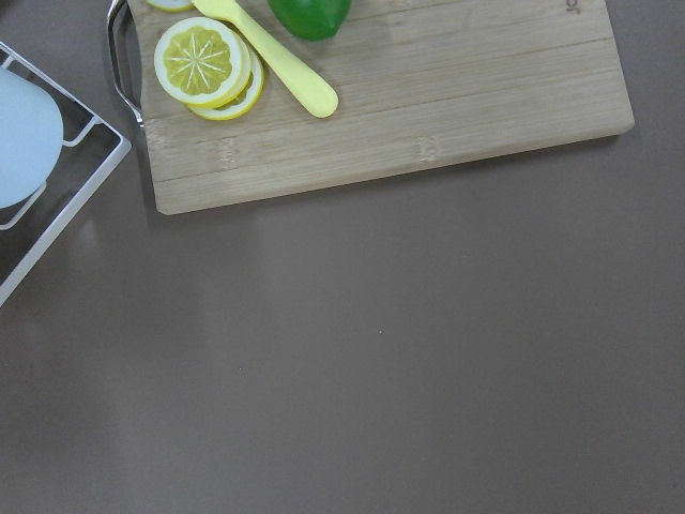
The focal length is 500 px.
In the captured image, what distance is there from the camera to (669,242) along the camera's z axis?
345 mm

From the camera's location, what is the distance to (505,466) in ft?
1.10

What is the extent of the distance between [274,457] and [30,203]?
241 millimetres

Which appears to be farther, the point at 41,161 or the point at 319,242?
the point at 319,242

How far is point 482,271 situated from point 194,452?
0.760 ft

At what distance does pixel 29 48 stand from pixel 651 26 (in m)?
0.45

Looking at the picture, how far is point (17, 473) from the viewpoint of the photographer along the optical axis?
0.34 metres

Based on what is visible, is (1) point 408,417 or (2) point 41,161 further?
(1) point 408,417

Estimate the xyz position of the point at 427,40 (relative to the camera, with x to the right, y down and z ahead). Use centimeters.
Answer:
(5.8, -15.1, 34.2)

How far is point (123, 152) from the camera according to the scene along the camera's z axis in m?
0.35

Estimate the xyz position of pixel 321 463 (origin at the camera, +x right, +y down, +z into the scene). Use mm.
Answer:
(-14, 137, 335)

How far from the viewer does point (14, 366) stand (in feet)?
1.12

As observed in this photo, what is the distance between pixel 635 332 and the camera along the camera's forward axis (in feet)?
1.12

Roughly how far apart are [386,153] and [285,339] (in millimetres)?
144

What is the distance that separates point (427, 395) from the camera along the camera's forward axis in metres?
0.34

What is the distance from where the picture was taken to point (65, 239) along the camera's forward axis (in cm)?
34.8

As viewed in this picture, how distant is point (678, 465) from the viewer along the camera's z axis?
33.3cm

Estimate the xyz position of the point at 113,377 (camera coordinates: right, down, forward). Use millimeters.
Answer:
(-157, 80, 341)

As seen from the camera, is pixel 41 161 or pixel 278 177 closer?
pixel 41 161

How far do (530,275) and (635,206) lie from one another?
0.09 metres

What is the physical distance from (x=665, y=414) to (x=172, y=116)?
0.39 meters
